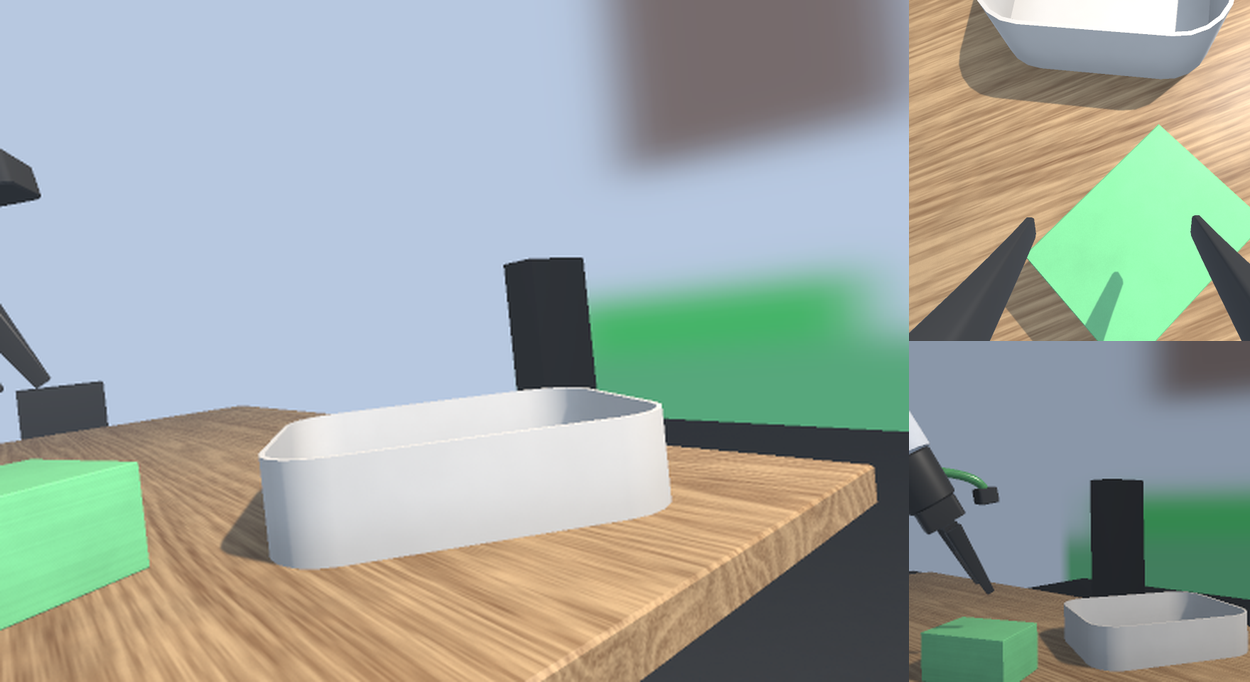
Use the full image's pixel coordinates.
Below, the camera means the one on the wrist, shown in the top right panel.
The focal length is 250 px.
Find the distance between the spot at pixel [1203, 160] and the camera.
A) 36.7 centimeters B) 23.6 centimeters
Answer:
B)
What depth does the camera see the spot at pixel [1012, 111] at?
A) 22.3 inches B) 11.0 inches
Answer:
B)
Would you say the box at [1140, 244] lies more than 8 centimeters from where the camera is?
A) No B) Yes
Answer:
B)
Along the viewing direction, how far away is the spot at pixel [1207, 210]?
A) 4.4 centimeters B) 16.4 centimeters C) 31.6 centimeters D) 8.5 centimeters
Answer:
B)
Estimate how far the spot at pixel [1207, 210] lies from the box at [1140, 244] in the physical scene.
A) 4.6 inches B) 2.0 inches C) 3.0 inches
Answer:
B)
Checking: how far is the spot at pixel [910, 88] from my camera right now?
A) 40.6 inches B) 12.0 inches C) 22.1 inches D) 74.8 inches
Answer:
B)
